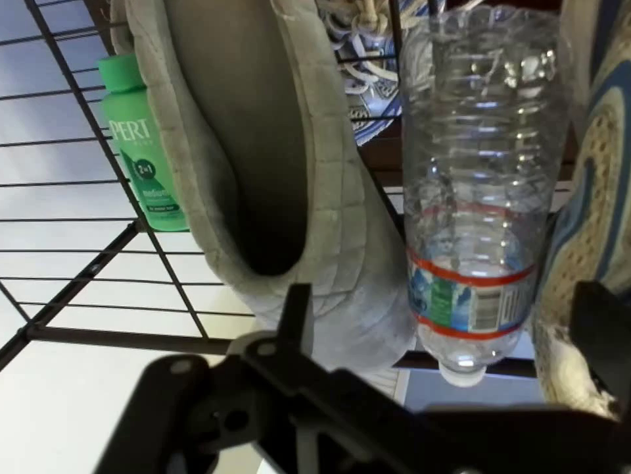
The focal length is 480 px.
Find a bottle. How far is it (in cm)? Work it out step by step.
Pixel: (133, 127)
Endpoints: (112, 57), (164, 230)
Apparent size = √((164 - 112)² + (230 - 57)²) = 181 px
Physical size ≈ 9.9 cm
Distance = focal length × physical size / apparent size = 480 × 9.9 / 181 = 26.3 cm
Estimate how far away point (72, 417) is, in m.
0.892
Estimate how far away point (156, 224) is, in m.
0.292
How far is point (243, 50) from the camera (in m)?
0.206
